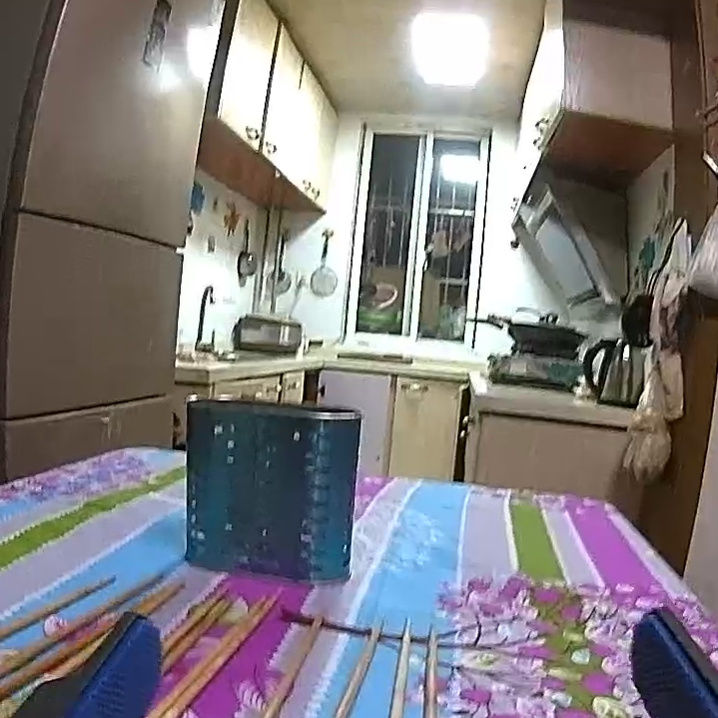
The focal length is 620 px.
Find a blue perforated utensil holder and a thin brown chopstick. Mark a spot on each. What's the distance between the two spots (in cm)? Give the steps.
Blue perforated utensil holder: pixel (271, 472), depth ≈ 48.3 cm
Thin brown chopstick: pixel (276, 702), depth ≈ 31.0 cm
Difference in the image plane ≈ 12.1 cm
Depth difference = 48.3 - 31.0 = 17.3 cm
Straight-line distance = sqrt(difference in the image plane^2 + depth difference^2) = sqrt(12.1^2 + 17.3^2) = 21.1 cm
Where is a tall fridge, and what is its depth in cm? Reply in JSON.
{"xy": [54, 80], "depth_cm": 80.5}
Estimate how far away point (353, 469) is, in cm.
49.6
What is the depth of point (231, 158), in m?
2.387
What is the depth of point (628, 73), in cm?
153.0
